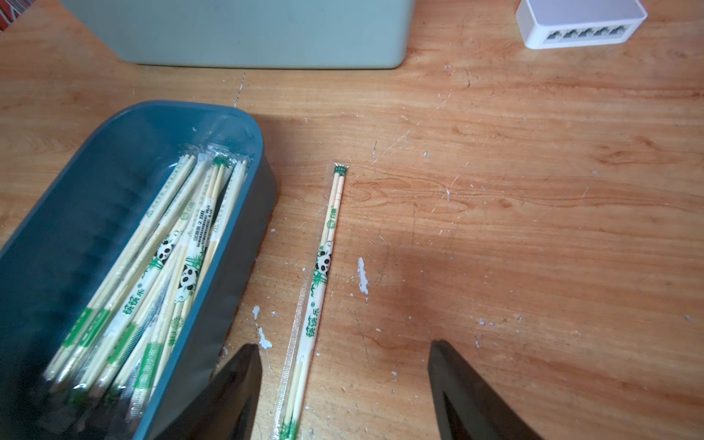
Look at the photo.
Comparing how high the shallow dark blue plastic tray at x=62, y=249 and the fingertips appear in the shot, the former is higher.
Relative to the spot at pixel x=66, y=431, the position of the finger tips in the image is higher.
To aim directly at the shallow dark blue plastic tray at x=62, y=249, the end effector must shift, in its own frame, down.
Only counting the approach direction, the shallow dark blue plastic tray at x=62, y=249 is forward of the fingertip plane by 10.6 cm.
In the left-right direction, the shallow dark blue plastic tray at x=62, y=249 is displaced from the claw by 23.6 cm left.
